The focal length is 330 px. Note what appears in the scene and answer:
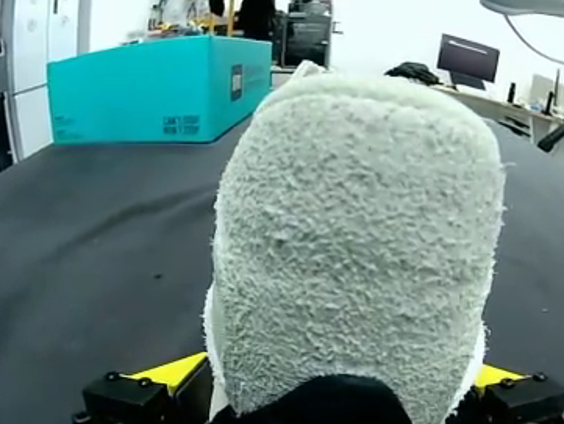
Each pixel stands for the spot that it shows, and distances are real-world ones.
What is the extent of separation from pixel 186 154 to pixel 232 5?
225.3 cm

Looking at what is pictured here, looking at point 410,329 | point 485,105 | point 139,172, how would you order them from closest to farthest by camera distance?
1. point 410,329
2. point 139,172
3. point 485,105

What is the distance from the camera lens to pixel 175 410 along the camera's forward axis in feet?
0.231

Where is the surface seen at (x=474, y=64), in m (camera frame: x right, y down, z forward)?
(1.711, -1.408, 2.459)

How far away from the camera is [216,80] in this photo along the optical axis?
400 millimetres

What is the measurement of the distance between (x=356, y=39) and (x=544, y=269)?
3.018m

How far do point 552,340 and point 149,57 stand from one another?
487 millimetres

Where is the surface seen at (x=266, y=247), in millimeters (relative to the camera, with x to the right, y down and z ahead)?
(-3, 6, 55)

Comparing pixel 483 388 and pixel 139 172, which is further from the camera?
pixel 139 172

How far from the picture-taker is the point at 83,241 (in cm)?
21.2

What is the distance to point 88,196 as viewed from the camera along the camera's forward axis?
0.280m

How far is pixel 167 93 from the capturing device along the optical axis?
389 mm

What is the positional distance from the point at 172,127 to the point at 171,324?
1.047 feet

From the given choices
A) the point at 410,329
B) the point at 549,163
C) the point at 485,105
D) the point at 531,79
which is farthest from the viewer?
the point at 531,79

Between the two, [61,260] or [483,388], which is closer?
[483,388]

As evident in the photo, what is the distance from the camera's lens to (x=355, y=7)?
2553 millimetres

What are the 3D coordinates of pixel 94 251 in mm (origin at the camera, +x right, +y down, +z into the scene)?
(-132, 24, 203)

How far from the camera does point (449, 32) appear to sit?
8.151 ft

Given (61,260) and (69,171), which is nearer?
(61,260)

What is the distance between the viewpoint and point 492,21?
7.605 ft

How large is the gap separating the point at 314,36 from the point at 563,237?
261.4 cm

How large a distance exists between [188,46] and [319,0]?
250.6 cm

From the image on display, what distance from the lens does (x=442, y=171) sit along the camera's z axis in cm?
4.7
